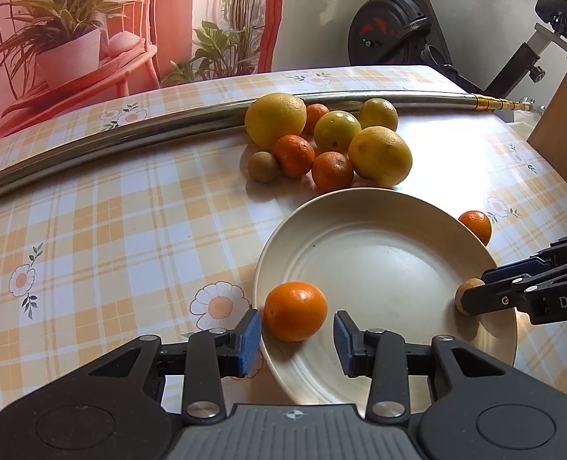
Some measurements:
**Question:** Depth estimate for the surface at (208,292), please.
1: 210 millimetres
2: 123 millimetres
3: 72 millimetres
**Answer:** 1: 210 millimetres

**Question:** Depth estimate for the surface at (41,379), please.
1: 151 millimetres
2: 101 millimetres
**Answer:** 1: 151 millimetres

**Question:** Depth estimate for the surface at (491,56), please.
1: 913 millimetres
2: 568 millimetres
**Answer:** 1: 913 millimetres

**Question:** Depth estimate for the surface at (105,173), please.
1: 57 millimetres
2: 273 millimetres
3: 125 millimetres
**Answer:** 2: 273 millimetres

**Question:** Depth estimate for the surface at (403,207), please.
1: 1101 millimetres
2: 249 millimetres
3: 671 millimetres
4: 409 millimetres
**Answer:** 2: 249 millimetres

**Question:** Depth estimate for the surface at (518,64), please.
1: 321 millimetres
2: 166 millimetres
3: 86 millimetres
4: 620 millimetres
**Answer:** 4: 620 millimetres

